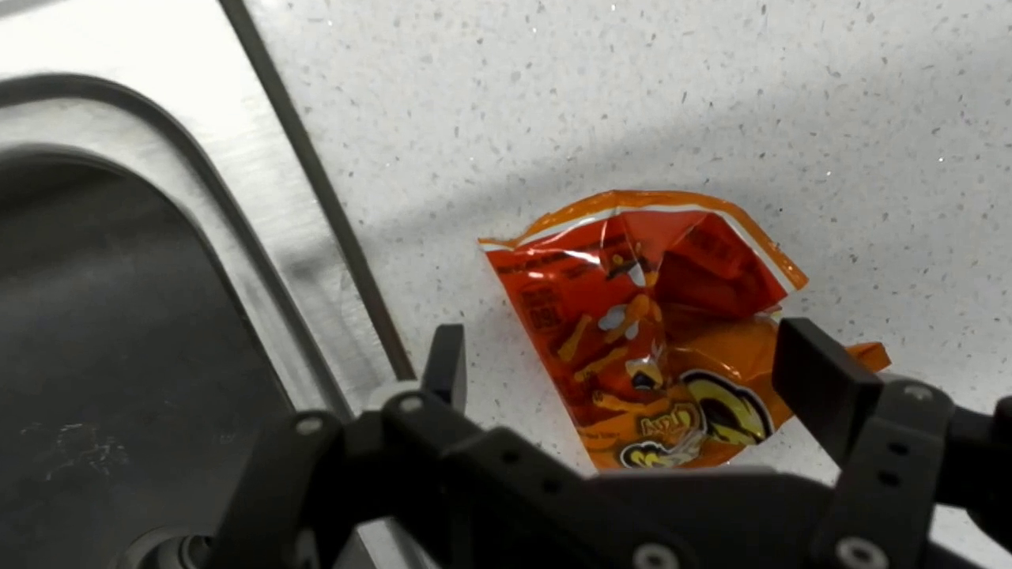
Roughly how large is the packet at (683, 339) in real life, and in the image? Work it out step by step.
True size ≈ 9.6 cm
Opposite edges: (607, 192), (740, 449)
Apparent size = √((740 - 607)² + (449 - 192)²) = 289 px
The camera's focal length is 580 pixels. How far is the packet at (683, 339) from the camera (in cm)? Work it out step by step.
Distance = focal length × true size / apparent size = 580 × 9.6 / 289 = 19.3 cm
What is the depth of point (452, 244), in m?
0.217
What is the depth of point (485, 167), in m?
0.211
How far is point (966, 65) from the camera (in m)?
0.220
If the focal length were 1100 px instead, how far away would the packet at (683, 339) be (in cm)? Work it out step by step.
Distance = focal length × true size / apparent size = 1100 × 9.6 / 289 = 36.5 cm
